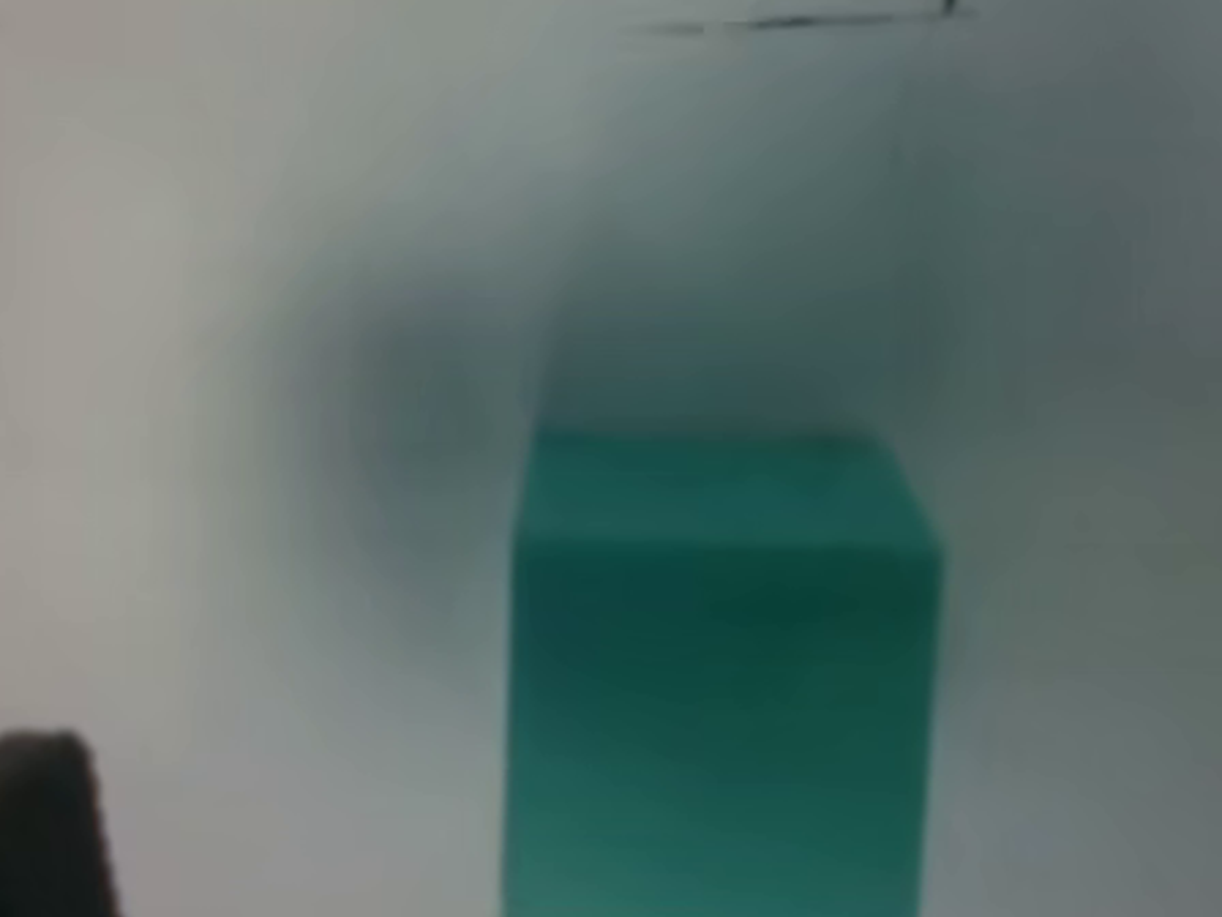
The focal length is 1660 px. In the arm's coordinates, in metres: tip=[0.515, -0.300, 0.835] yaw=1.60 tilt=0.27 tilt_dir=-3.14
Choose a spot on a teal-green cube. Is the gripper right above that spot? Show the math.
Teal-green cube: pixel (724, 609)
Where the gripper would land: (725, 677)
Error right in the picture ≈ 0.000 m
Error up in the picture ≈ 0.006 m
Picture right, in the arm's axes = (cos(yaw), sin(yaw)) = (cos(1.60), sin(1.60)) = (-0.029, 1.000)
Picture up, in the arm's axes = (-sin(yaw), cos(yaw)) = (-1.000, -0.029)
Move = error right · picture right + error up · picture up = 0.000 · (-0.029, 1.000) + 0.006 · (-1.000, -0.029) = (-0.006, 0.000) m
Target = tip + move = (0.515, -0.300) + (-0.006, 0.000) = (0.509, -0.300) m
Distance to move = √((-0.006)² + 0.000²) = 0.006 m
Lined up (within 0.02 m)? 0.006 < 0.02, so yes
